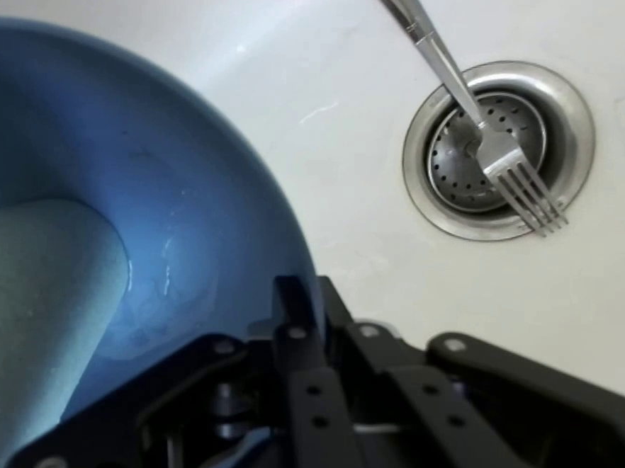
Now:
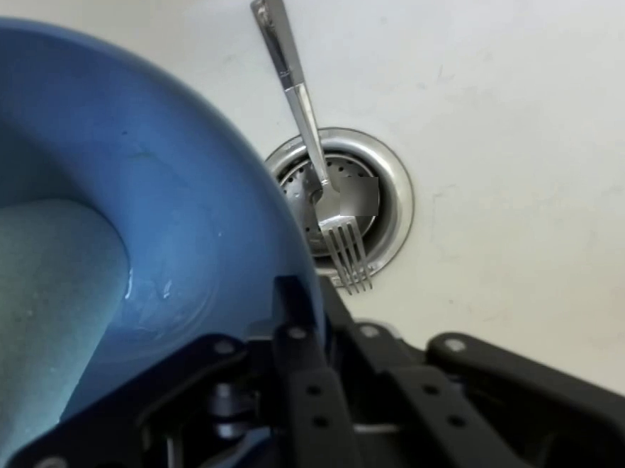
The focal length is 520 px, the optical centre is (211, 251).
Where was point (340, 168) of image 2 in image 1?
[489, 110]
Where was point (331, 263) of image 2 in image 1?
[511, 210]
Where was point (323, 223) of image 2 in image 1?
[488, 170]
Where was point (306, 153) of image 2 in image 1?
[454, 102]
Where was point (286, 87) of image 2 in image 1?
[417, 40]
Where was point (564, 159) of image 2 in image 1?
out of view
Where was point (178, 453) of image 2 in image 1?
on the gripper
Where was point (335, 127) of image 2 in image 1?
[480, 65]
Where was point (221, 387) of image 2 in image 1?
on the gripper
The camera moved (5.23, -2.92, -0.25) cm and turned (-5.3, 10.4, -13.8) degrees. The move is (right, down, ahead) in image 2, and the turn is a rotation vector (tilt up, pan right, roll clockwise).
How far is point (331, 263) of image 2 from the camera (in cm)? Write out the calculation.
Same point in image 1: (511, 210)
Lens distortion: small
Corrected for the turn = (511, 210) rotated by (5.3, -10.4, 13.8) degrees = (404, 224)
Parallax in x = 404 − 331 = 73 px
Pixels from centre = 404 − 211 = 193 px
Depth = (focal length × move right − pixels from centre × move ahead) / parallax = (520 × 5.23 − 193 × (-0.25)) / 73 = (2719.6 − (-48.25)) / 73 = 2767.85 / 73 = 37.9 cm
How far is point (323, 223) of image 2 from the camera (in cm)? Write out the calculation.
Same point in image 1: (488, 170)
Lens distortion: small
Corrected for the turn = (488, 170) rotated by (5.3, -10.4, 13.8) degrees = (395, 182)
Parallax in x = 395 − 323 = 72 px
Pixels from centre = 395 − 211 = 184 px
Depth = (focal length × move right − pixels from centre × move ahead) / parallax = (520 × 5.23 − 184 × (-0.25)) / 72 = (2719.6 − (-46)) / 72 = 2765.6 / 72 = 38.4 cm
